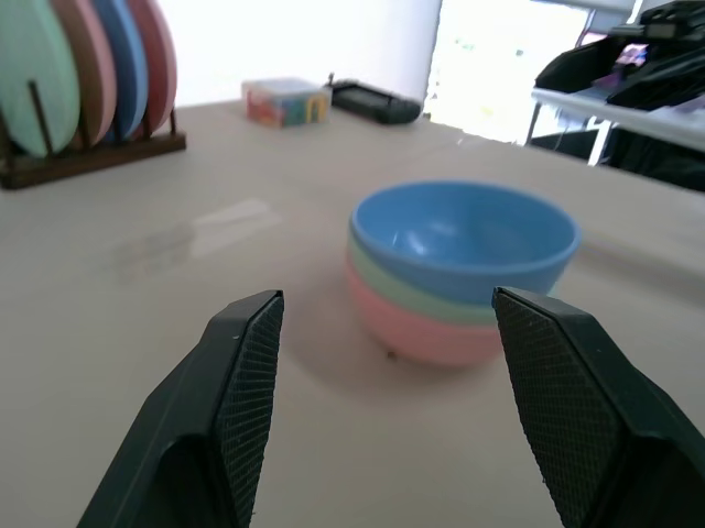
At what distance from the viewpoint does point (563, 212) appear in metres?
0.265

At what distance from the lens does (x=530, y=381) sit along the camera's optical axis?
8.5 cm

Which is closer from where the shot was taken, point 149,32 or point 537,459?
point 537,459

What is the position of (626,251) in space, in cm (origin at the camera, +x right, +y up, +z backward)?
(27.4, 1.6, -43.4)

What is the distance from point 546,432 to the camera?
0.253ft

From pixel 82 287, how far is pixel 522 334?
331 mm

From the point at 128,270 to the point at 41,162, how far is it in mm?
235

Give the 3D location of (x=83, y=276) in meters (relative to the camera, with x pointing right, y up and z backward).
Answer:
(-0.207, -0.008, -0.333)

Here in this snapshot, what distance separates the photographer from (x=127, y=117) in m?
0.500

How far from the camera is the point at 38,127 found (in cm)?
45.6

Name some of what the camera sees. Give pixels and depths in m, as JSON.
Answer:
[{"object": "green bowl", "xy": [407, 288], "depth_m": 0.226}, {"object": "pink bowl", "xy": [424, 336], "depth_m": 0.241}]

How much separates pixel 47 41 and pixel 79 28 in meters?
0.037

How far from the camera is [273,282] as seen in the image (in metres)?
0.342

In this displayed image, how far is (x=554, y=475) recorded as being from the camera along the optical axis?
0.074 m

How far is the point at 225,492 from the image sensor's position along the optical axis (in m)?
0.063

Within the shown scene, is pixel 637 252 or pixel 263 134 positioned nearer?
pixel 637 252

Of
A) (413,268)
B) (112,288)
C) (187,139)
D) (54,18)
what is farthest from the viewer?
(187,139)

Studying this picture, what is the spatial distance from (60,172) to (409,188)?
399 mm
